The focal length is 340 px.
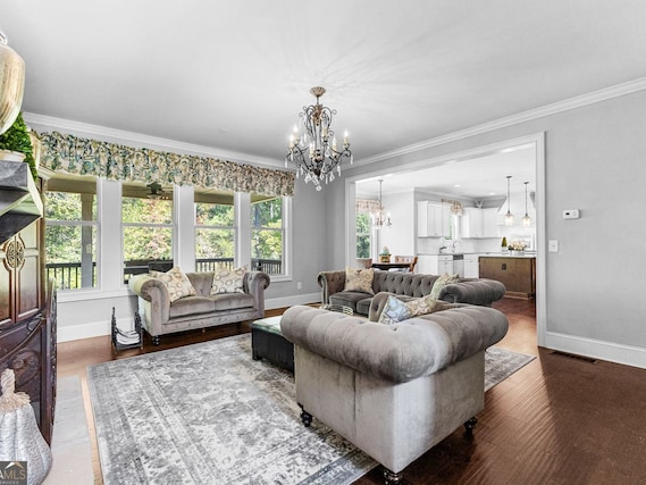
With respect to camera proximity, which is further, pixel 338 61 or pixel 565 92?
pixel 565 92

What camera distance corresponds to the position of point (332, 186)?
6612 millimetres

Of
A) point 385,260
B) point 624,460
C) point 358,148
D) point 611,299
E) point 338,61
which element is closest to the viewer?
point 624,460

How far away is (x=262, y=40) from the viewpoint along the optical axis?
8.12 ft

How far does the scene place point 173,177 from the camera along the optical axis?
4819 mm

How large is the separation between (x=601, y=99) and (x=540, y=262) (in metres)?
1.77

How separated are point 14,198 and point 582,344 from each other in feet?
15.3

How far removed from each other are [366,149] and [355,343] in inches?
170

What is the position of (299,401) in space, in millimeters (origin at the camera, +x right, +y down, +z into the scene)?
(-156, 1015, 2147)

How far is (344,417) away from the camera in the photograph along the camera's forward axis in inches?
69.9

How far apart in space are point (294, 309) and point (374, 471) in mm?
947

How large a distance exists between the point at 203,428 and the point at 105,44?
283 centimetres

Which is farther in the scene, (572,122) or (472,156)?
(472,156)

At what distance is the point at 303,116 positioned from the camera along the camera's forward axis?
3.87 meters

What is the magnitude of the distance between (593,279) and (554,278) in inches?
13.6

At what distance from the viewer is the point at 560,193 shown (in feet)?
12.3

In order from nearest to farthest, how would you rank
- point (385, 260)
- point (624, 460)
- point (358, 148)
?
point (624, 460) → point (358, 148) → point (385, 260)

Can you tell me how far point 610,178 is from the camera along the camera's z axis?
135 inches

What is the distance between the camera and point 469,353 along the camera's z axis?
5.85ft

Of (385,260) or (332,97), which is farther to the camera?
(385,260)

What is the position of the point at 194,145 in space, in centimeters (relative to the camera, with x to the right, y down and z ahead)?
(-193, -145, 502)

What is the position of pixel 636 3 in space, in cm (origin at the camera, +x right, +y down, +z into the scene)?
(197, -150, 215)

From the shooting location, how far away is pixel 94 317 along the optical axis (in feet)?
14.1
